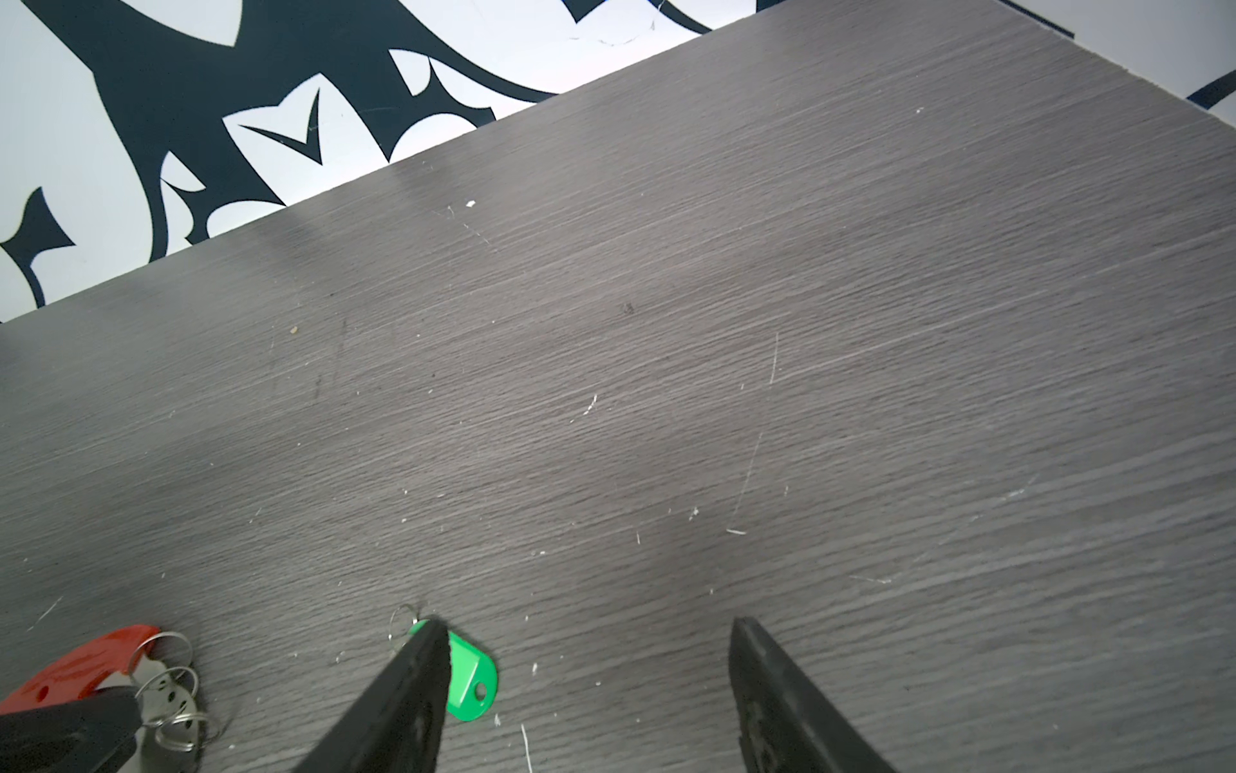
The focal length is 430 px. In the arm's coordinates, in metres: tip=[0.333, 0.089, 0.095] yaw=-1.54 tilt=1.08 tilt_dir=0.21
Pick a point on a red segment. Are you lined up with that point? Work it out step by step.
Red segment: at (118, 642)
Going straight down, the gripper lands at: (656, 662)
Error right in the picture ≈ -0.281 m
Error up in the picture ≈ 0.014 m
Picture right, in the arm's axes = (cos(yaw), sin(yaw)) = (cos(-1.54), sin(-1.54)) = (0.031, -1.000)
Picture up, in the arm's axes = (-sin(yaw), cos(yaw)) = (1.000, 0.031)
Move = error right × picture right + error up × picture up = -0.281 × (0.031, -1.000) + 0.014 × (1.000, 0.031) = (0.005, 0.281) m
Target = tip + move = (0.333, 0.089) + (0.005, 0.281) = (0.338, 0.370) m
Distance to move = √(0.005² + 0.281²) = 0.281 m
Lined up (within 0.02 m)? 0.281 ≥ 0.02, so no
